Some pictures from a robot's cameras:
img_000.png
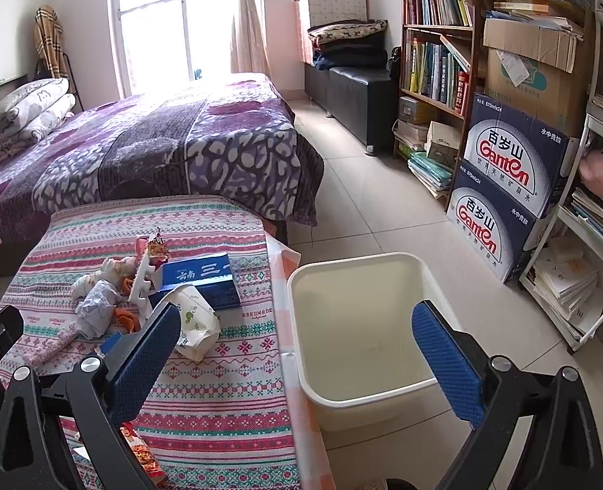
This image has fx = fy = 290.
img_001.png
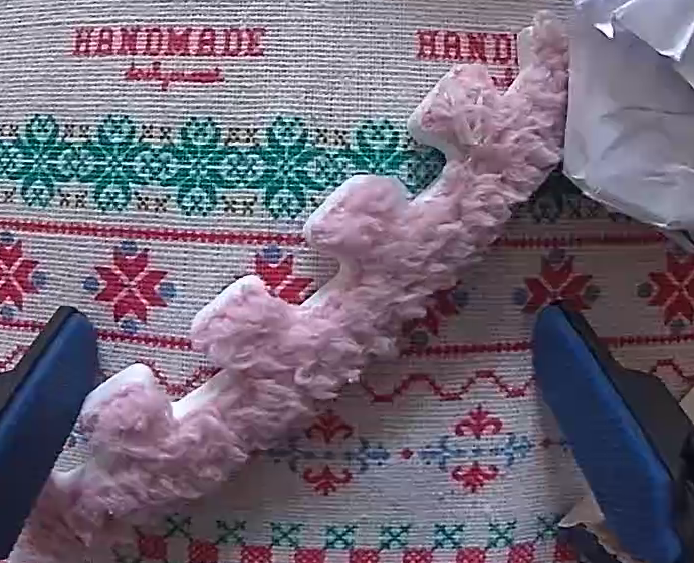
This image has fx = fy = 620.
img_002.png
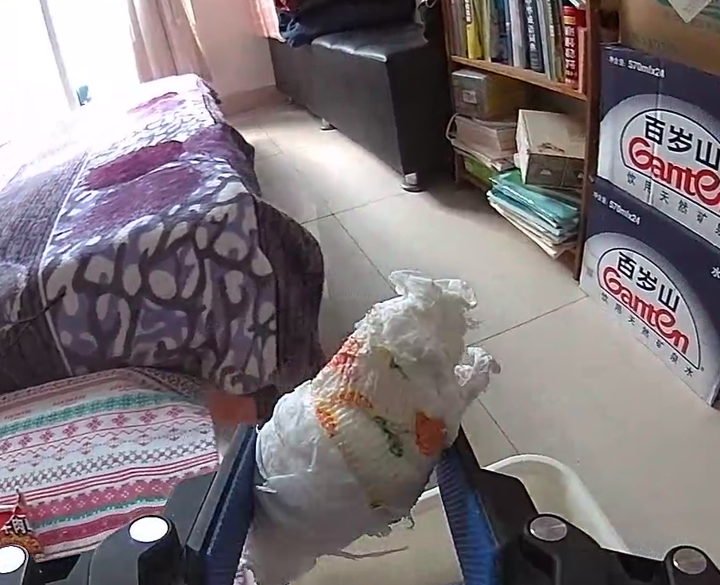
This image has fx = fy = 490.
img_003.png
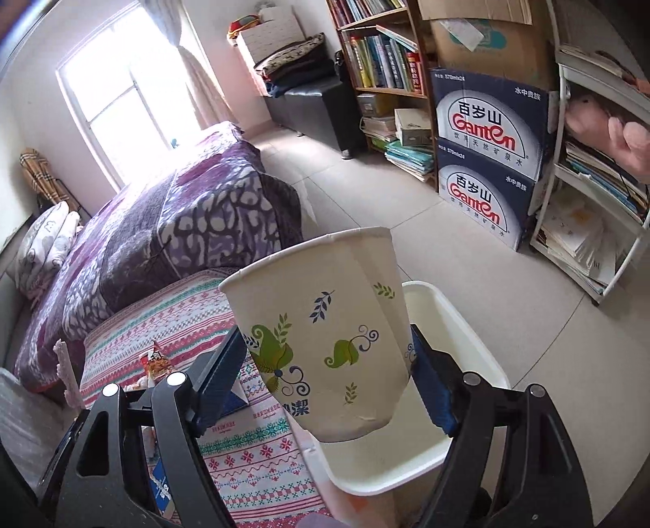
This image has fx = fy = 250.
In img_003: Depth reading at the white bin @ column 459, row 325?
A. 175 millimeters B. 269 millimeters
B
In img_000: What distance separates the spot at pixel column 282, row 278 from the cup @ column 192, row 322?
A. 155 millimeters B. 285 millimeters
A
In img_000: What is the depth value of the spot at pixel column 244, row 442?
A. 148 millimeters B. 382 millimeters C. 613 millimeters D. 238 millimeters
D
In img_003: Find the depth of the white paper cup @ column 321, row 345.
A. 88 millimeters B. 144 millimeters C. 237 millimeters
A
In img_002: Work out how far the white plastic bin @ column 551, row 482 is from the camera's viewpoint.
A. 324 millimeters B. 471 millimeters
A
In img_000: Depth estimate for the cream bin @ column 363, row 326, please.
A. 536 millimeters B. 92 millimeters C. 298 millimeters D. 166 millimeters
A
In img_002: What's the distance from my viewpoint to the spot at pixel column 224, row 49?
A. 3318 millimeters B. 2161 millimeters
B
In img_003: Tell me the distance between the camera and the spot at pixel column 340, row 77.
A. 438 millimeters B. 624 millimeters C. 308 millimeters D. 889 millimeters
D
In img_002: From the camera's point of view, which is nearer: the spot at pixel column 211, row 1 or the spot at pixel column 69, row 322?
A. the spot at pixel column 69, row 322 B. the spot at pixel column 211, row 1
A
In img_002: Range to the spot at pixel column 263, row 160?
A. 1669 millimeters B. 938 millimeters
A
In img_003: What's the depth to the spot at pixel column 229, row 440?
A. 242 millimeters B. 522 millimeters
A
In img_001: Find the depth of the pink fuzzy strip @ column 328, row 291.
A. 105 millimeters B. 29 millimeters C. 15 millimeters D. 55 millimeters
A
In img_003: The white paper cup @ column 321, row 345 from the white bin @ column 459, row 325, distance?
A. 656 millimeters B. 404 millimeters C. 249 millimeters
C
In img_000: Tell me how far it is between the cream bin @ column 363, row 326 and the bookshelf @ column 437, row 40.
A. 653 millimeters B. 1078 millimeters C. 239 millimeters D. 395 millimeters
B
